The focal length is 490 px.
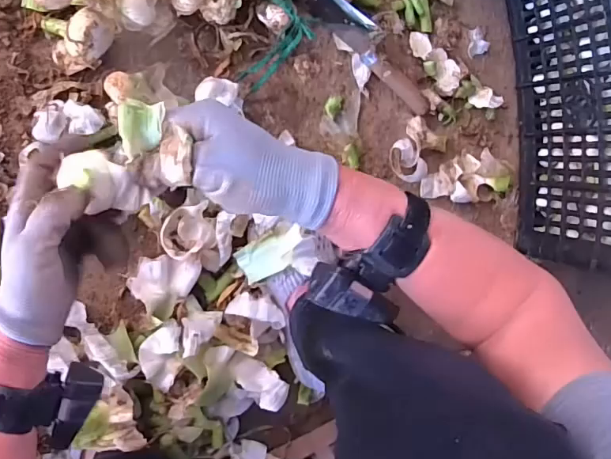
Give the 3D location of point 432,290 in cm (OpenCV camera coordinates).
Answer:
(9.3, 4.3, 33.9)

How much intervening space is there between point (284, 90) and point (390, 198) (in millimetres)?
280

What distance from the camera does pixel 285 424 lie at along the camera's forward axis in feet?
2.00

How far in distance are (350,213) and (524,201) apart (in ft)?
1.54

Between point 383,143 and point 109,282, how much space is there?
1.234 ft

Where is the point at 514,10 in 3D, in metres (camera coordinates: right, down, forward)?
(0.341, -0.307, 0.633)

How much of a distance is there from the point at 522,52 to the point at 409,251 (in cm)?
49.1

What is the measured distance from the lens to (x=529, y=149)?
66.2 cm

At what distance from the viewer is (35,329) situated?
269mm

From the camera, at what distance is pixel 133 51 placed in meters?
0.48

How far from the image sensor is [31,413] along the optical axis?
28.1 centimetres

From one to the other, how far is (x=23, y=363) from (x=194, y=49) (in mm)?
381

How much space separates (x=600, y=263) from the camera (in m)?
0.54

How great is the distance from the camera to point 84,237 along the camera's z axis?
1.085ft

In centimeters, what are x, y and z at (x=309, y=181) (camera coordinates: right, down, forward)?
(0.3, -2.9, 30.6)

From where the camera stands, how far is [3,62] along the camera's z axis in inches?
16.97

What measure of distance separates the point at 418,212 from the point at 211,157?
5.76 inches

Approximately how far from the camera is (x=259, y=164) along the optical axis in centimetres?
29.2
